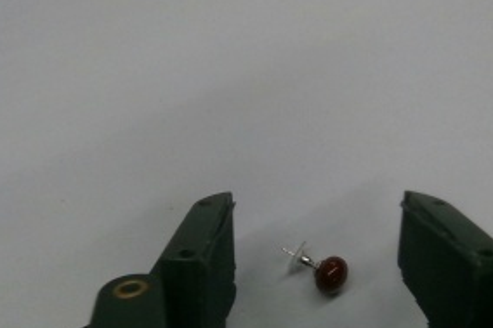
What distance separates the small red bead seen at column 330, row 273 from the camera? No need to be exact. roughly 11 centimeters
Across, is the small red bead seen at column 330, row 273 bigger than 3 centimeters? no
